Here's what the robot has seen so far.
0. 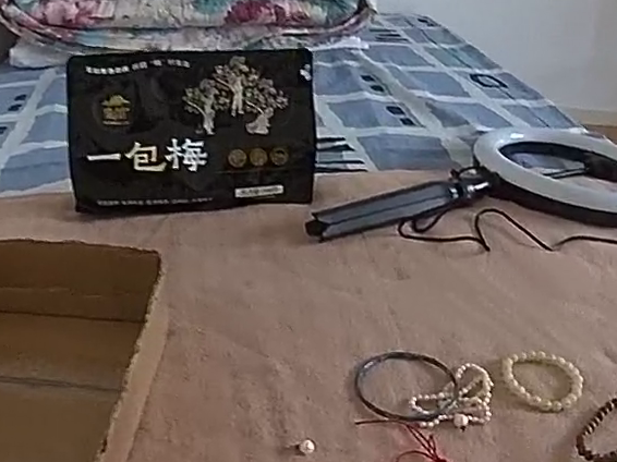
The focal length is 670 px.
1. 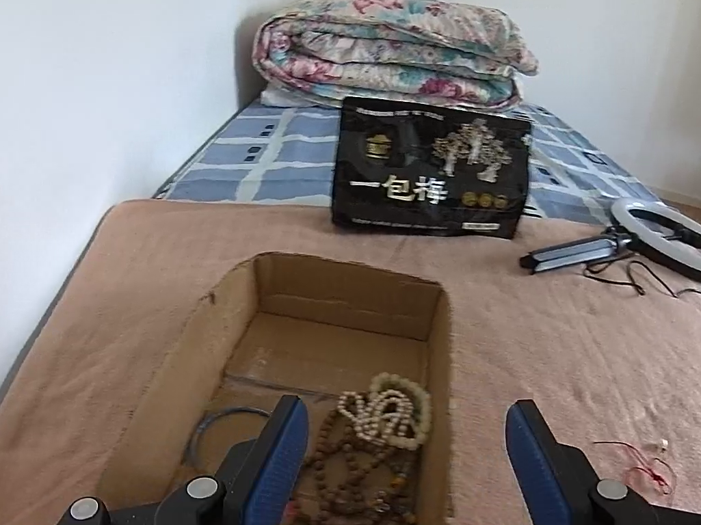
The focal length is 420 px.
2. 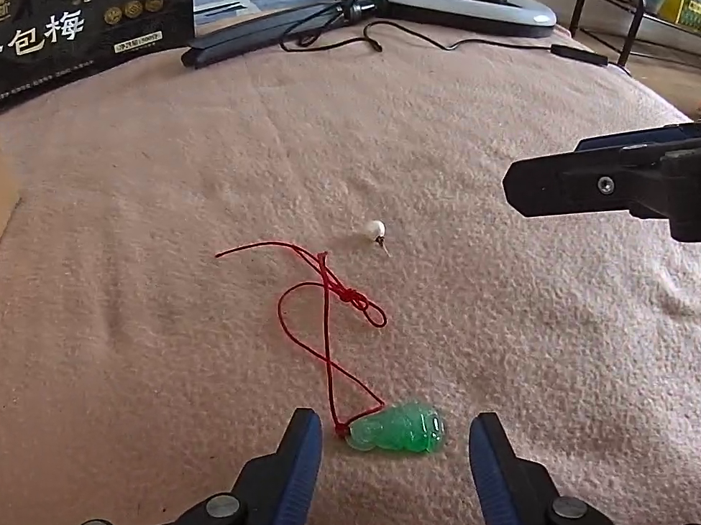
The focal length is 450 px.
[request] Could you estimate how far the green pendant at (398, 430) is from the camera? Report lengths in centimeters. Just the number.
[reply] 13.7
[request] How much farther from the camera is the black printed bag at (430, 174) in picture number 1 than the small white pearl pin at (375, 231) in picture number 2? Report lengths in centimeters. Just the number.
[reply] 28.5
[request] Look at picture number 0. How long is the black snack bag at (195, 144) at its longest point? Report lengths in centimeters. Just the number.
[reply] 23.6
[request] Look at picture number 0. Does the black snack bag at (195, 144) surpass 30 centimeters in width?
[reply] no
